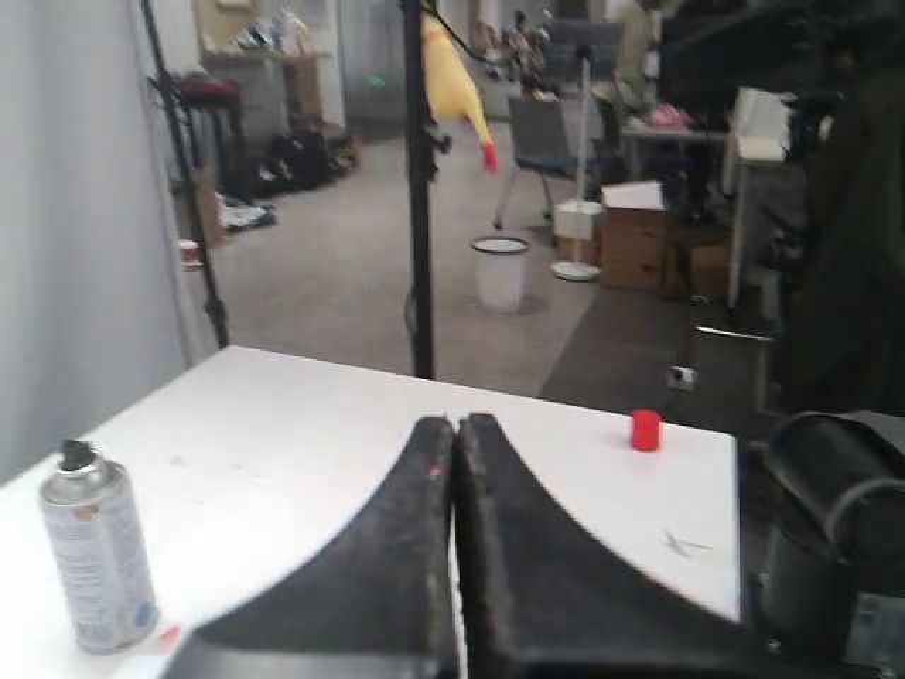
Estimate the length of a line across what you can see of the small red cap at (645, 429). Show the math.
Physical size ≈ 4.7 cm
Endpoints: (645, 409), (645, 451)
Size in the image = 451 − 409 = 42 px
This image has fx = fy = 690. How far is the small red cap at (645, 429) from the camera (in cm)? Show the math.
Depth = focal length × physical size / size in the image = 690 × 4.7 / 42 = 77.2 cm
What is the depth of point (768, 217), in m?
2.969
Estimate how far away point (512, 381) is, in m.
2.525
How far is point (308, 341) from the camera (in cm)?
282.7
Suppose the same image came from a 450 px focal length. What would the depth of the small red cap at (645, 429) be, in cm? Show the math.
Depth = focal length × physical size / size in the image = 450 × 4.7 / 42 = 50.4 cm
